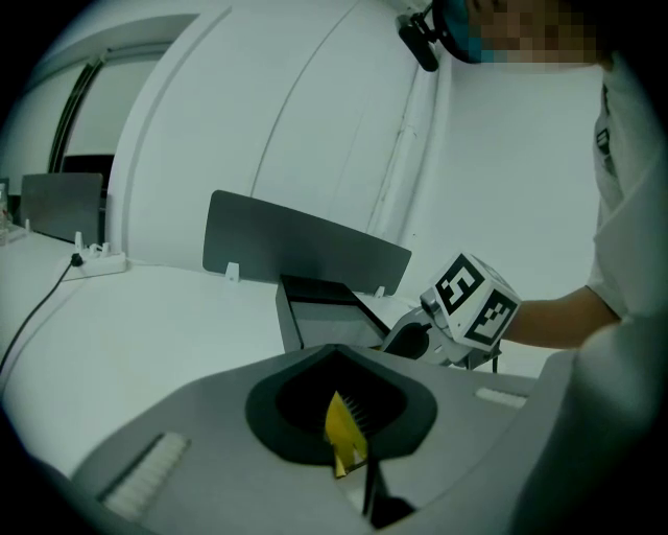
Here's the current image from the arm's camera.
Of the surface at (469,207) and the surface at (357,308), which lies nearer to the camera? Tell me briefly. The surface at (357,308).
I'd like the distance from the camera to the surface at (220,308). Tell me briefly. I'd estimate 30.6 cm.
What's the depth of the surface at (357,326) in this frame? Tell me briefly. 32.6 cm.
